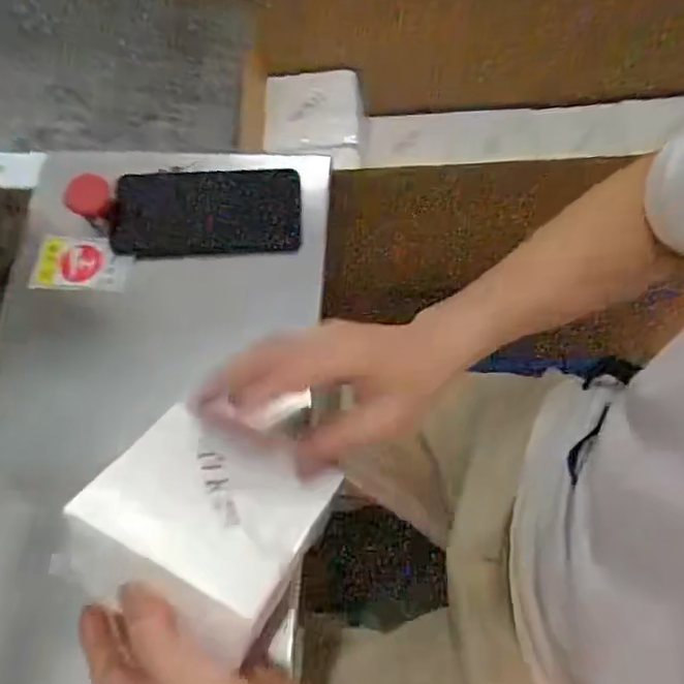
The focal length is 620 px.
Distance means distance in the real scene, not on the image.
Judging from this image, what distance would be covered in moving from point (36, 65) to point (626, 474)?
638 mm

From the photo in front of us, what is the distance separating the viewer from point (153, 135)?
0.715 m

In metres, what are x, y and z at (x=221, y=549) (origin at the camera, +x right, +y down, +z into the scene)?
(-0.064, 0.111, 0.333)

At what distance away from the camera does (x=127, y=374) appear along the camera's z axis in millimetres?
718

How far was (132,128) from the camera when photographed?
705mm

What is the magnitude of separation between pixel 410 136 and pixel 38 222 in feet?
1.754

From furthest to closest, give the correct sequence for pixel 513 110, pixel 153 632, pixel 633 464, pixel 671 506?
pixel 513 110 → pixel 633 464 → pixel 671 506 → pixel 153 632

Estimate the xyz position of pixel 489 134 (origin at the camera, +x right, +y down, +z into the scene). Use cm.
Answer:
(21.8, -30.7, 92.6)

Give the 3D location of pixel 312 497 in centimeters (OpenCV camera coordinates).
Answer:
(-1.7, 9.1, 36.4)

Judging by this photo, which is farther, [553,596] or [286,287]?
[286,287]

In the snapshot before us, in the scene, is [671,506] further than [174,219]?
No

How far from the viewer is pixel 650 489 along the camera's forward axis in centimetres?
39.8

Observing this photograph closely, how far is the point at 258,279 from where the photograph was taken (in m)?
0.708

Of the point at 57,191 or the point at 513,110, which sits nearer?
the point at 57,191

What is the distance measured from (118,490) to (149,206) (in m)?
0.298

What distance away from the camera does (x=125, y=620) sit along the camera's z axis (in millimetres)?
324

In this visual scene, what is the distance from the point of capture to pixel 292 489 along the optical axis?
1.191 ft

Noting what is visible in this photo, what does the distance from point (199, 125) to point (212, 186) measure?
19.9 centimetres

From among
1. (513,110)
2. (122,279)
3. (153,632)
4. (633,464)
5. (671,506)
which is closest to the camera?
(153,632)

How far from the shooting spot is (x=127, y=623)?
0.324 m

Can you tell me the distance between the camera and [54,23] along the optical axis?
57.2 cm

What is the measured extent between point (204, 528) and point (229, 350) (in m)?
0.431

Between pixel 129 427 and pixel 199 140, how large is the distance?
34.8cm
